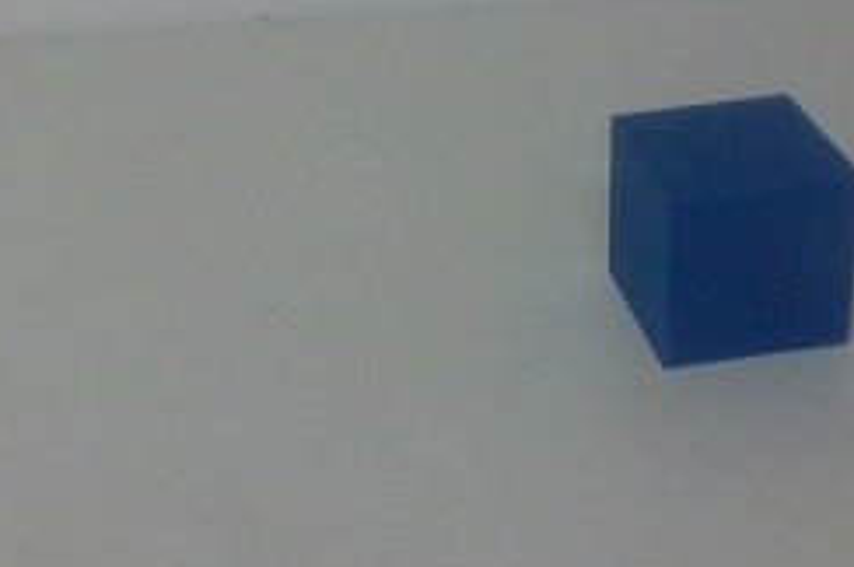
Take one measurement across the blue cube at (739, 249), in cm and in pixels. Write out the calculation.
Real size ≈ 6.8 cm
Opposite edges: (721, 102), (753, 352)
Apparent size = √((753 − 721)² + (352 − 102)²) = 252 px
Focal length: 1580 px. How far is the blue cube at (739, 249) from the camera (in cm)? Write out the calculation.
Distance = focal length × real size / apparent size = 1580 × 6.8 / 252 = 42.6 cm
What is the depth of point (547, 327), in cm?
43.9
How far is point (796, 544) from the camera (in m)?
0.36
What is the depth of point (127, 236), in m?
0.50
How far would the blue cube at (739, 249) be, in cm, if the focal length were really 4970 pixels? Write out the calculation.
Distance = focal length × real size / apparent size = 4970 × 6.8 / 252 = 134.1 cm
